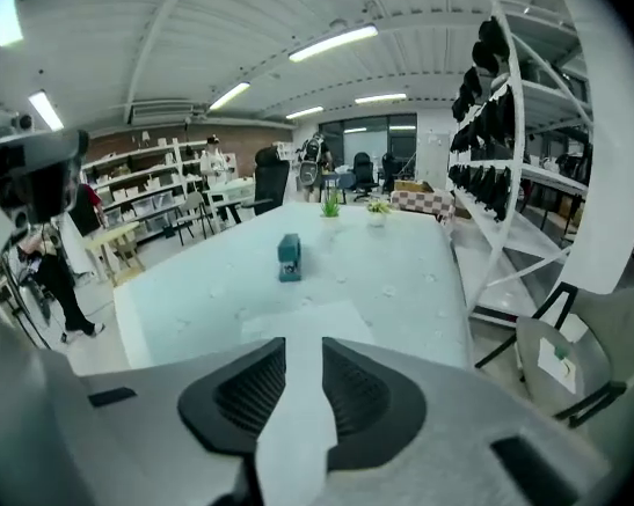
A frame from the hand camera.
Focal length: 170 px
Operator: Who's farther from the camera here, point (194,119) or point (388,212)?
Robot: point (194,119)
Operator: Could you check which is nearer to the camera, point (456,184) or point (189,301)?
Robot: point (189,301)
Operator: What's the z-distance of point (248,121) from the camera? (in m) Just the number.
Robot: 4.030
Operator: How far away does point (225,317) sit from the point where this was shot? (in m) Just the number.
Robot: 0.216
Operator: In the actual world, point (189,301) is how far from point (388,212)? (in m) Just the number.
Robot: 0.499
